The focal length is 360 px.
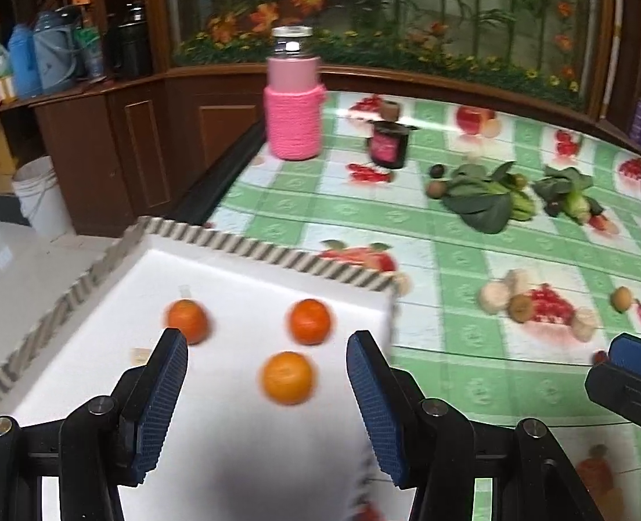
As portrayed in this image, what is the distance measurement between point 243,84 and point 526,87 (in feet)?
3.657

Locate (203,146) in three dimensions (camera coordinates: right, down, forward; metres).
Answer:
(-0.471, -0.471, 1.363)

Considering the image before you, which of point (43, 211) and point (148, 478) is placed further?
point (43, 211)

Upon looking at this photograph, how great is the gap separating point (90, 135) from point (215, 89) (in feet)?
1.785

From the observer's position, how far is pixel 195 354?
231 mm

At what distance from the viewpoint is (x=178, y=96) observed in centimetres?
121.4

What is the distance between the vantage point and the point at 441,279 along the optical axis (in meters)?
0.324

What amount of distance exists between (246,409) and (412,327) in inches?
5.69

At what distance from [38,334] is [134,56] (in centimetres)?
129.8

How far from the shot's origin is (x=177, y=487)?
16.0 cm

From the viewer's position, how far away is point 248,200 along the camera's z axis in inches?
15.89

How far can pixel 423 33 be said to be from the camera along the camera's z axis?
110.1cm

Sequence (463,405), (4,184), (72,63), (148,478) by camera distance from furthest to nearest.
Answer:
1. (4,184)
2. (72,63)
3. (463,405)
4. (148,478)

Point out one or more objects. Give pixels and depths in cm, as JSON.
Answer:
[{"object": "white tray", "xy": [212, 482], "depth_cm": 16.7}, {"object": "pink knitted jar", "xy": [294, 106], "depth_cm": 43.6}, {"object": "dark jar", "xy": [388, 144], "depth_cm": 47.0}]

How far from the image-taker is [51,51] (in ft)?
2.980

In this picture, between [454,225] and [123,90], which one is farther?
[123,90]

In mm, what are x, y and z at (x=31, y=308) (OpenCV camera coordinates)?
(-1179, 211, 1113)

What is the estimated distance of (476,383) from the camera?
240 millimetres
